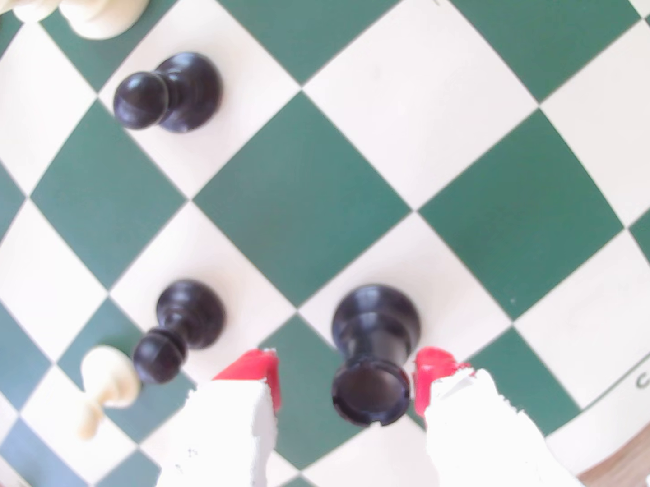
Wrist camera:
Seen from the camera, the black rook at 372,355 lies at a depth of 4.2 in.
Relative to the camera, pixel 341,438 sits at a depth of 5.6 in.
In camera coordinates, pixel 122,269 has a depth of 5.3 in.
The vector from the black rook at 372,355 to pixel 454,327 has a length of 1.2 in.
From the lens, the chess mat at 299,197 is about 4.9 in away.
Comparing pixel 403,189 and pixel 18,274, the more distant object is pixel 18,274.
